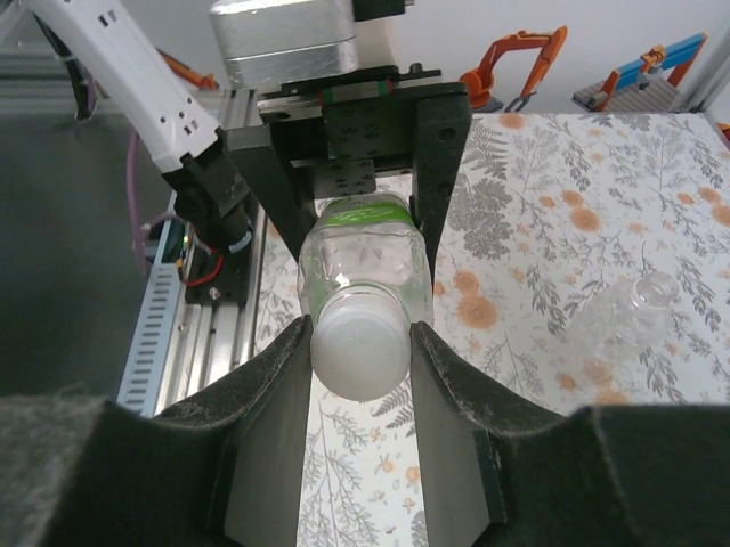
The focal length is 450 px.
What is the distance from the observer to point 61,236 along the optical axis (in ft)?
1.867

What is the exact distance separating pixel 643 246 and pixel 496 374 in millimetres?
285

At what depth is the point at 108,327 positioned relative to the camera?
1.642 feet

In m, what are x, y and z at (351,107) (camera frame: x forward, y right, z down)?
(0.186, -0.006, -0.068)

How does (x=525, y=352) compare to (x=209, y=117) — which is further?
(x=525, y=352)

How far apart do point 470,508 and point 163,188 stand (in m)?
0.649

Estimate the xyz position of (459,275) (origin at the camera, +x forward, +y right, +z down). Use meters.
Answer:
(0.552, 0.113, 0.004)

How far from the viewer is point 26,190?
24.08 inches

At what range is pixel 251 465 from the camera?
6.8 cm

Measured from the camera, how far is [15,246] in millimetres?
560

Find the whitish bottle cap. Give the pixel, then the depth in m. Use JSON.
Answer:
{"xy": [362, 356], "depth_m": 0.141}

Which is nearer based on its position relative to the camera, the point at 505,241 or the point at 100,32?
the point at 100,32

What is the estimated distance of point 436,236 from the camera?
22.8 cm

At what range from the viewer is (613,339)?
16.04 inches

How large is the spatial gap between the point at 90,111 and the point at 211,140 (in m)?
0.394

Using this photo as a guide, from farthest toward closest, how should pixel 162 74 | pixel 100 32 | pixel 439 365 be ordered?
pixel 162 74 > pixel 100 32 > pixel 439 365

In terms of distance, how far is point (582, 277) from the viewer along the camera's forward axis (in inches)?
21.81

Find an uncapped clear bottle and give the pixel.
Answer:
[633,319]

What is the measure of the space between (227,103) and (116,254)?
1.048ft
